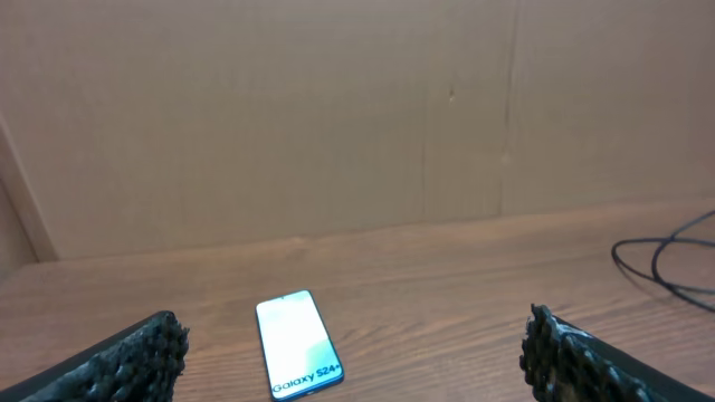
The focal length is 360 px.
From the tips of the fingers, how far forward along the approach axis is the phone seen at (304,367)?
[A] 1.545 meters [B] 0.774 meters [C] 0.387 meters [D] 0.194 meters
D

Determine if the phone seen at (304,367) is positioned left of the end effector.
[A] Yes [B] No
A

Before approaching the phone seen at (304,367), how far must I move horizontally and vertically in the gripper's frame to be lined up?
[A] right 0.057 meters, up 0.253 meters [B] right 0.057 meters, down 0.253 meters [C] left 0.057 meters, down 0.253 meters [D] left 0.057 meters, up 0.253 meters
C

